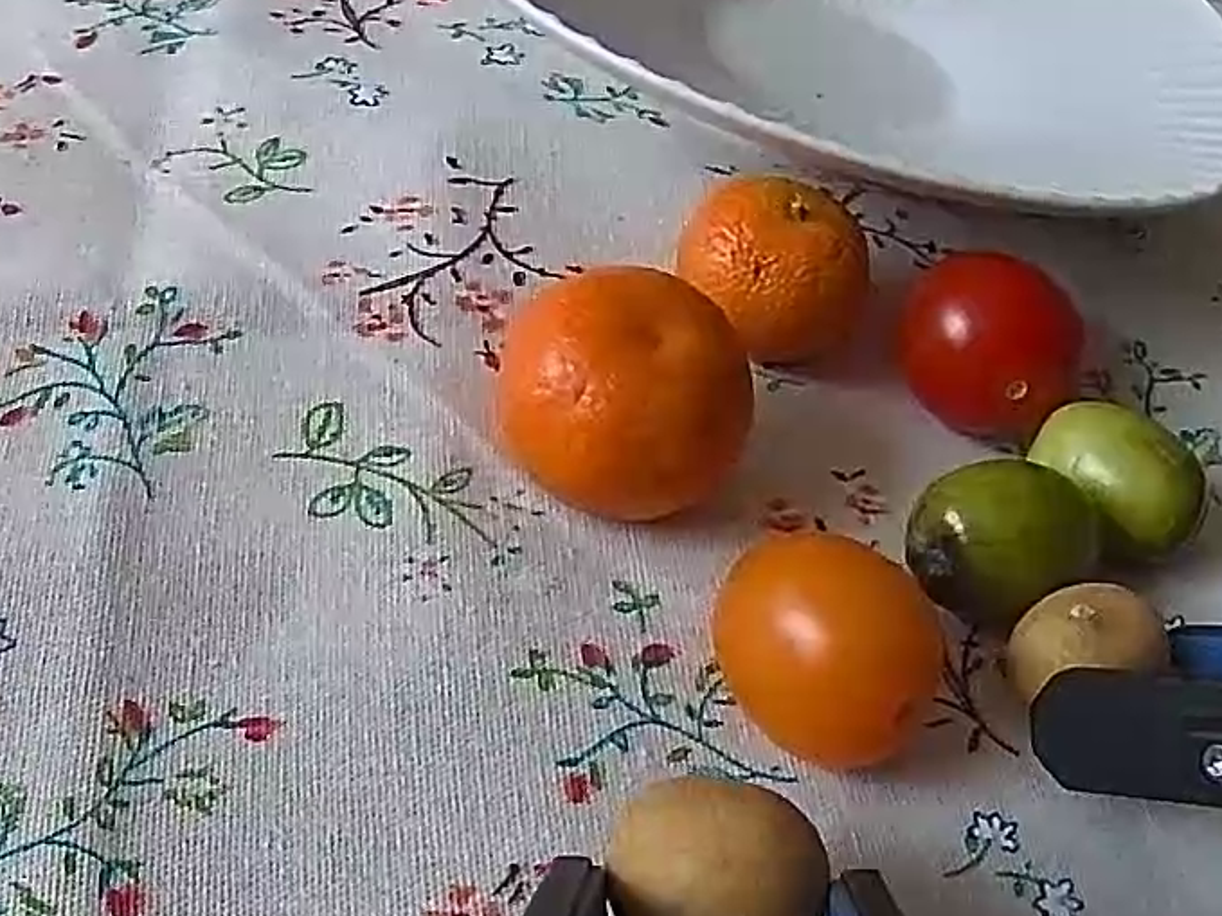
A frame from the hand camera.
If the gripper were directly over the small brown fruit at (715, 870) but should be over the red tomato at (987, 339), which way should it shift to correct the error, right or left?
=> Right.
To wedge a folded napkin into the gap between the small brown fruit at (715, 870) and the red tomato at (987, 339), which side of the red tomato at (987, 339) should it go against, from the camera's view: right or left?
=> Left.
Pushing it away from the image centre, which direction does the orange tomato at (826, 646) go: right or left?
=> Right.
